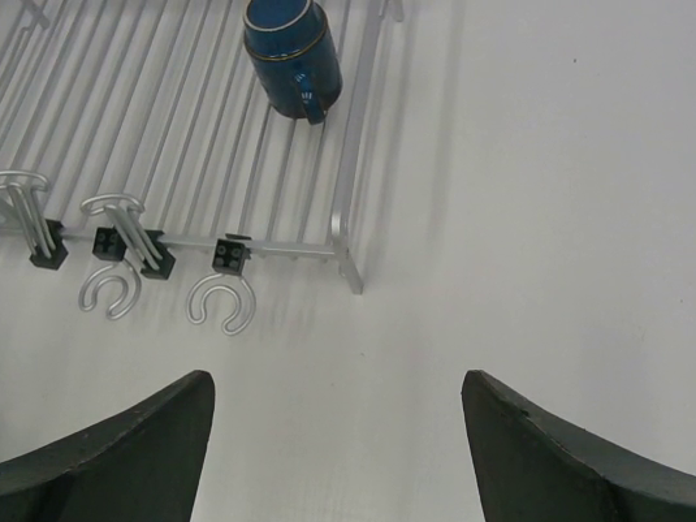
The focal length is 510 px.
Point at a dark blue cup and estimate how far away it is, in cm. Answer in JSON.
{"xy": [293, 56], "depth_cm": 36.3}
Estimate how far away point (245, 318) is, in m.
0.382
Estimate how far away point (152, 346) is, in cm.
42.0
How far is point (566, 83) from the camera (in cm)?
44.8
